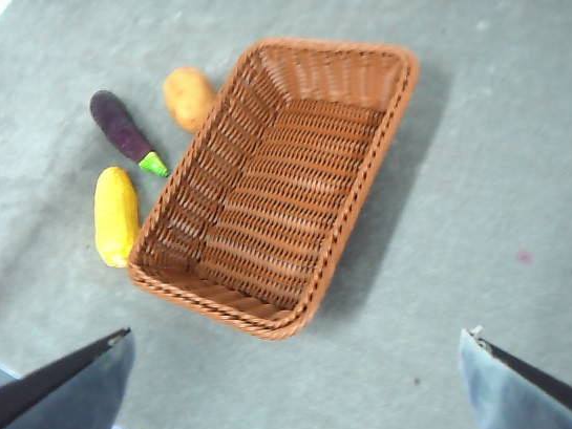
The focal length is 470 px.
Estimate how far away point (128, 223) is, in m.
0.498
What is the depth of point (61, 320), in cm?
51.1
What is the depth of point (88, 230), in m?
0.554
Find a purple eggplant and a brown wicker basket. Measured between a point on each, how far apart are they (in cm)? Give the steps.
Purple eggplant: pixel (112, 118), depth ≈ 56.5 cm
Brown wicker basket: pixel (248, 228), depth ≈ 46.9 cm
Offset across the image ≈ 21.9 cm
Depth offset = 56.5 - 46.9 = 9.6 cm
Total distance = √(offset across the image² + depth offset²) = √(21.9² + 9.6²) = 23.9 cm
